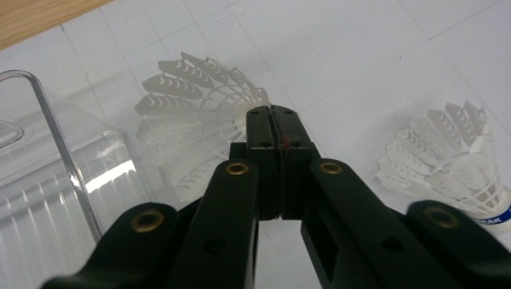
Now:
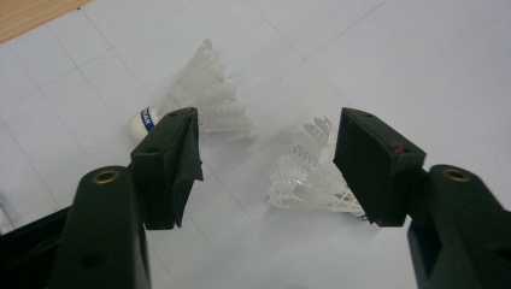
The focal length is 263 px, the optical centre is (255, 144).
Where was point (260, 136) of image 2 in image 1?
[372, 116]
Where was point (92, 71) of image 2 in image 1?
[209, 27]
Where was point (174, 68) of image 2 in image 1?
[288, 33]
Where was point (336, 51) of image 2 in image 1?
[468, 33]
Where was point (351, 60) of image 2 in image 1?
[484, 45]
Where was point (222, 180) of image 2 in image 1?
[328, 154]
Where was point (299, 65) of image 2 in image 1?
[422, 45]
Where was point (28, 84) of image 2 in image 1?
[151, 34]
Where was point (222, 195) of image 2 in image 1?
hidden
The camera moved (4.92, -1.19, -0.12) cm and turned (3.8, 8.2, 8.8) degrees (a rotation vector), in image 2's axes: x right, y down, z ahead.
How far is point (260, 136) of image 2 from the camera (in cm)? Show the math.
In image 1: (372, 116)
Lens distortion: small
Corrected for the turn = (372, 116) rotated by (-3.8, -8.2, -8.8) degrees = (325, 121)
Disparity in x = 325 − 260 = 65 px
Pixels from centre = 325 − 255 = 70 px
Depth = (focal length × move right − pixels from centre × move ahead) ÷ disparity = (263 × 4.92 − 70 × (-0.12)) ÷ 65 = (1293.96 − (-8.4)) ÷ 65 = 1302.36 ÷ 65 = 20.0 cm
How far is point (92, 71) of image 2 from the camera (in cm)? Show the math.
In image 1: (209, 27)
Lens distortion: small
Corrected for the turn = (209, 27) rotated by (-3.8, -8.2, -8.8) degrees = (154, 54)
Disparity in x = 154 − 92 = 62 px
Pixels from centre = 154 − 255 = -101 px
Depth = (focal length × move right − pixels from centre × move ahead) ÷ disparity = (263 × 4.92 − (-101) × (-0.12)) ÷ 62 = (1293.96 − 12.12) ÷ 62 = 1281.84 ÷ 62 = 20.7 cm
